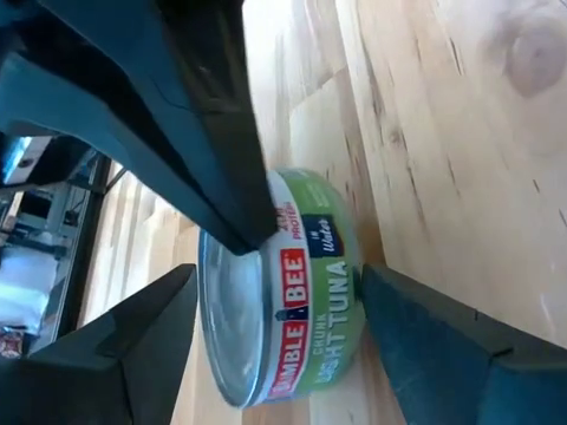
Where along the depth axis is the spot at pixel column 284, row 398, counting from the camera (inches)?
Somewhere near 4.2 inches.
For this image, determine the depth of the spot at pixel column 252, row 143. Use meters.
About 0.089 meters from the camera.
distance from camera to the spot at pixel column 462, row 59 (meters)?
Around 0.115 meters.
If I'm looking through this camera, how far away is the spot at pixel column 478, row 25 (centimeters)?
Estimated at 11.3 centimeters.
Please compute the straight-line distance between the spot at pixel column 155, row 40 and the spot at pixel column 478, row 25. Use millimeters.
About 91 millimeters.
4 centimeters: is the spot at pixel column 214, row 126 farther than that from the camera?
Yes
